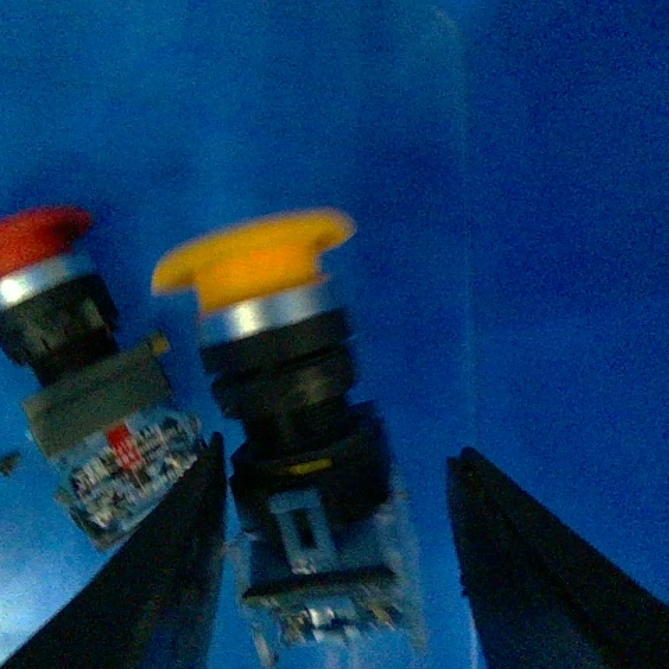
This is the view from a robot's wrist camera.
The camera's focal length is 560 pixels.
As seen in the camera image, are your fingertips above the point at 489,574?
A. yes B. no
A
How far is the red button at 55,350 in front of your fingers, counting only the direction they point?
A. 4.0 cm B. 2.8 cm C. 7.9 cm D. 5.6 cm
B
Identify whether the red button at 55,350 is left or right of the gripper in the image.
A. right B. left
B
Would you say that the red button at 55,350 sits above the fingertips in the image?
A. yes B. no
A
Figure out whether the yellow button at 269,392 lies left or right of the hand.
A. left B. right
A
